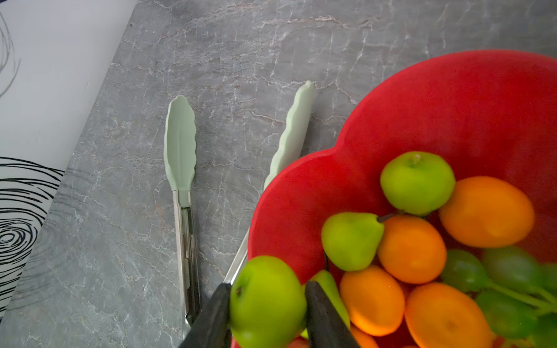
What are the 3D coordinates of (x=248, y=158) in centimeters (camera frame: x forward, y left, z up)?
(19.3, 2.9, 1.4)

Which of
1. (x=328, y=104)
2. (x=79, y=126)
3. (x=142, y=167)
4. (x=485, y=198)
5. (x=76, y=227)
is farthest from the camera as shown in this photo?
(x=79, y=126)

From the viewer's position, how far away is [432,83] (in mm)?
100

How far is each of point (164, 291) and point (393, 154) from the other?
0.238 metres

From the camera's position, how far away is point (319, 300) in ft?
0.259

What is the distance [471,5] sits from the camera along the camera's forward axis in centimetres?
14.4

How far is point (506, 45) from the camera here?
0.434 feet

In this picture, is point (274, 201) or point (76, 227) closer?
point (274, 201)

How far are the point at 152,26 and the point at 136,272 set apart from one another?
1.088 ft

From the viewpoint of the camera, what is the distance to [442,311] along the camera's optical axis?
0.099m

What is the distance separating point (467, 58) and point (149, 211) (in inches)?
11.41

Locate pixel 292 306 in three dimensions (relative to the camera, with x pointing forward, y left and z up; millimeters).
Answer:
(76, -5, -46)

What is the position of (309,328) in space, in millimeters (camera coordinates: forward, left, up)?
(79, -12, -55)

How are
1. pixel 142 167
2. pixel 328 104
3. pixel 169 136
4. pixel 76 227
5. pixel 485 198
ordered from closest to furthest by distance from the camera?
pixel 485 198
pixel 328 104
pixel 169 136
pixel 142 167
pixel 76 227

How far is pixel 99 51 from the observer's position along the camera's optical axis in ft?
1.234

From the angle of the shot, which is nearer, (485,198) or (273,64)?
(485,198)

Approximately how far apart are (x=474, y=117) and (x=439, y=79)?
2.5 cm

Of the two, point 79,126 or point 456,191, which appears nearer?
point 456,191

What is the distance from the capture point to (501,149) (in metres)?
0.106

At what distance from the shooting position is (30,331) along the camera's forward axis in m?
0.302

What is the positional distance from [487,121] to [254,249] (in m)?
0.131

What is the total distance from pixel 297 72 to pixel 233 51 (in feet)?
0.286

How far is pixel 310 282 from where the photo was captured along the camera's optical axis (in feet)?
0.299
